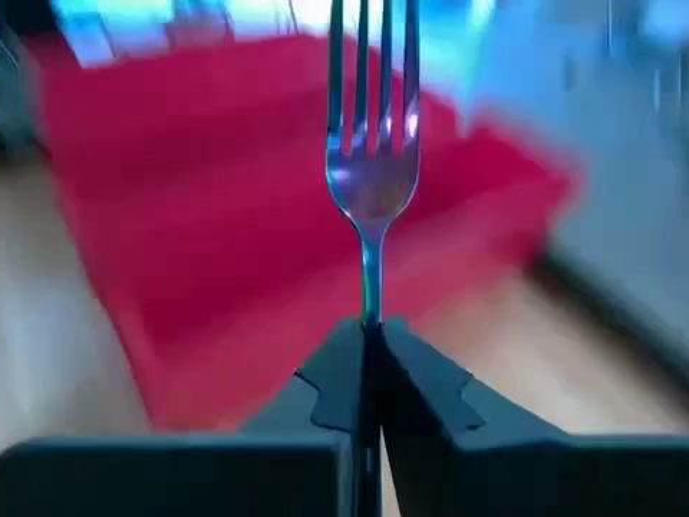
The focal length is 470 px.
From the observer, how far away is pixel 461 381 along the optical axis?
7.3 cm

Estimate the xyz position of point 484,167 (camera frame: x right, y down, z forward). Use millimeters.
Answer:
(105, -68, 352)

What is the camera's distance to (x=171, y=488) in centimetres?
3.3

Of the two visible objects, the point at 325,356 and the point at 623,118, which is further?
the point at 623,118

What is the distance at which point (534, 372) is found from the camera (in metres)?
0.313

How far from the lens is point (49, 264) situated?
33.8cm

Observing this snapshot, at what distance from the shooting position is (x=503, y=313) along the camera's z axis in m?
0.344

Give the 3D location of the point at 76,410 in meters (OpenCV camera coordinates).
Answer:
(-0.159, 0.090, 0.267)

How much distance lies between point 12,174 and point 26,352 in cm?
20.0

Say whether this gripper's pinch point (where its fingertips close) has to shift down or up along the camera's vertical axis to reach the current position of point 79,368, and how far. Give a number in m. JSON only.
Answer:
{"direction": "down", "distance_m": 0.050}

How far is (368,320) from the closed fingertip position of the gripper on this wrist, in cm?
0.9

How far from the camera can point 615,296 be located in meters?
0.362

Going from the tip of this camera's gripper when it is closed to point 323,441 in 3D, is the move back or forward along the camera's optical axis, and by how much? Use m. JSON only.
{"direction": "back", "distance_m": 0.075}

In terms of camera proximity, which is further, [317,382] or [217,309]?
[217,309]

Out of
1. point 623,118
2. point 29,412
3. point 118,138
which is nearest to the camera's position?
point 29,412

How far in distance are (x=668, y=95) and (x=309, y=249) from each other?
2.769m

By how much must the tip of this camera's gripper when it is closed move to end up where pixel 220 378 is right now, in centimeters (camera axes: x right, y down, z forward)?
(-6.6, 3.8, 10.9)

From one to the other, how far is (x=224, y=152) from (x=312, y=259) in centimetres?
12.2

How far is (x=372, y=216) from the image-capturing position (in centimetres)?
10.6

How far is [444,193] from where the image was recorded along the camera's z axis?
0.377 metres

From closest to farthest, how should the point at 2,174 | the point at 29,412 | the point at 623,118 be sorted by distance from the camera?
the point at 29,412
the point at 2,174
the point at 623,118

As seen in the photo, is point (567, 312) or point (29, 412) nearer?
point (29, 412)

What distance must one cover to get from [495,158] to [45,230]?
35.5 centimetres

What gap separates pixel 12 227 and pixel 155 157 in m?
0.134

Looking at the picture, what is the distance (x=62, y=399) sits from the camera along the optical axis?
10.65 inches

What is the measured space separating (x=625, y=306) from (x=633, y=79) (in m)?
2.729

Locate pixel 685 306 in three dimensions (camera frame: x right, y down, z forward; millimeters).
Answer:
(1059, 150, 1471)
